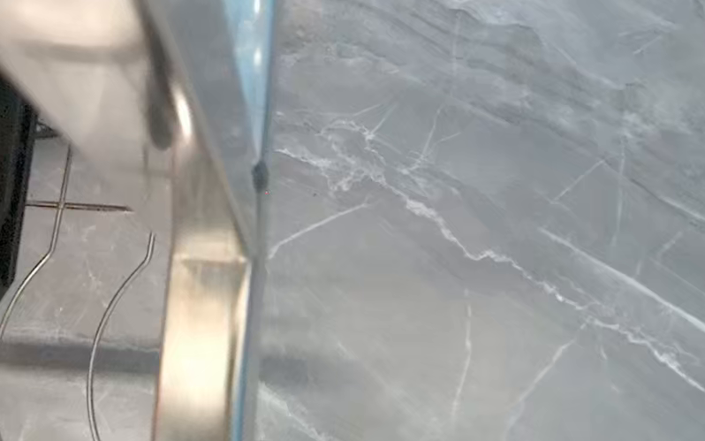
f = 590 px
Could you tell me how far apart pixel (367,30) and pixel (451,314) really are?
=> About 0.12 meters.
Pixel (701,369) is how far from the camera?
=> About 0.24 meters.
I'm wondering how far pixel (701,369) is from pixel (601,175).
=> About 0.07 meters.
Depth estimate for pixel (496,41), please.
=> About 0.27 meters.
